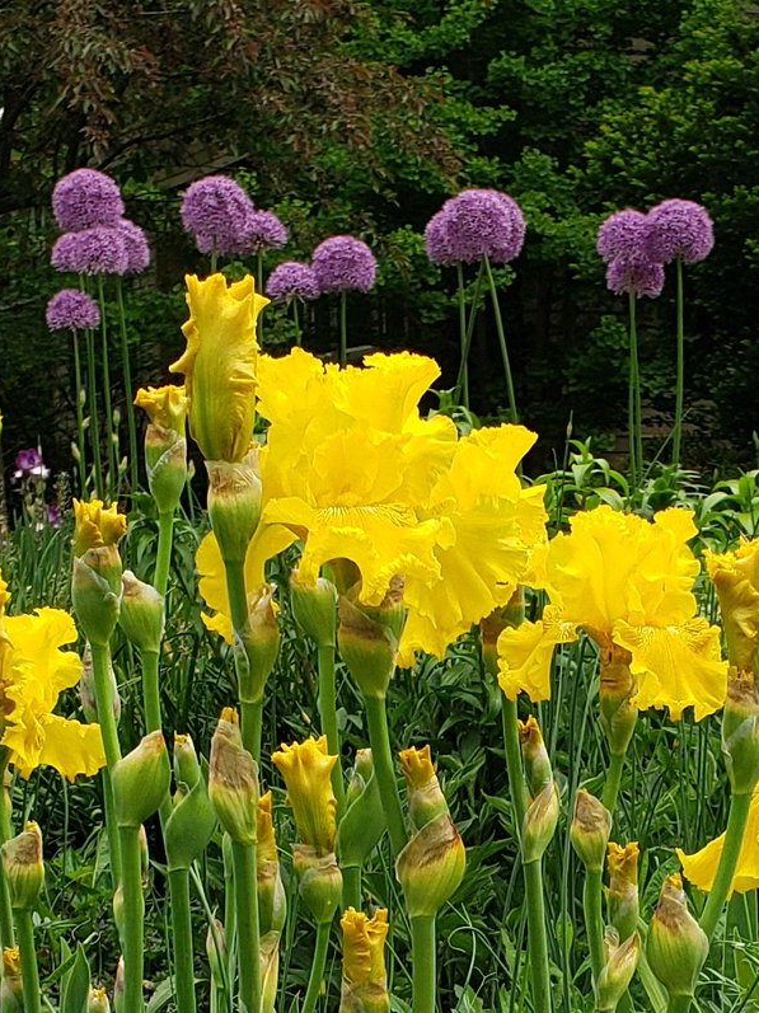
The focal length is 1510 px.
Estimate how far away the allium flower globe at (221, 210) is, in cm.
455.1
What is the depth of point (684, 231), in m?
4.801
